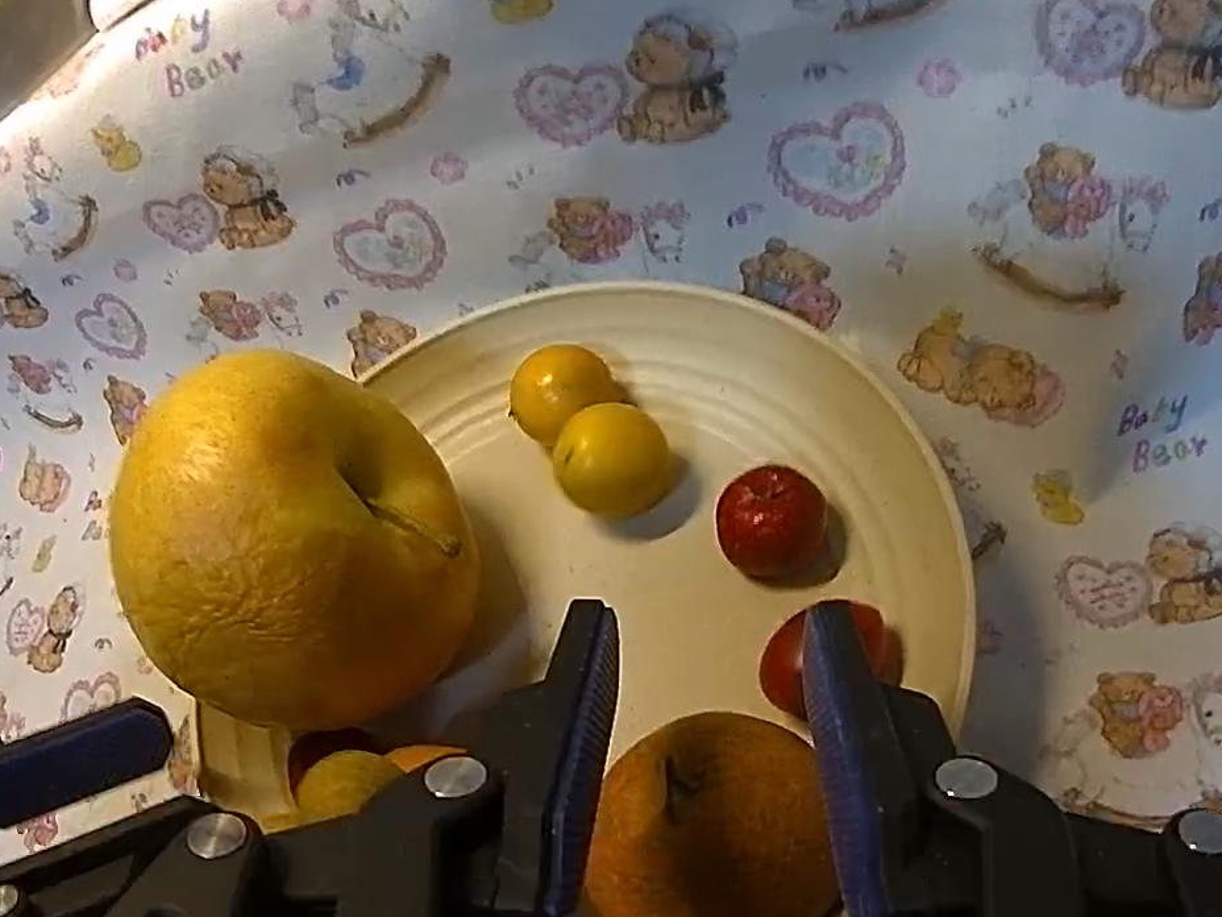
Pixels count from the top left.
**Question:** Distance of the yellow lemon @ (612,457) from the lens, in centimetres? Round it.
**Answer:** Around 19 centimetres.

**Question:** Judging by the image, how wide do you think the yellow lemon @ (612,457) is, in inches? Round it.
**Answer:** Around 1 inch.

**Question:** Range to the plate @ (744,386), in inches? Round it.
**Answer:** Around 8 inches.

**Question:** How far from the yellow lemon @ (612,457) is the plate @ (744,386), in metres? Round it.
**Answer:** Around 0.04 metres.

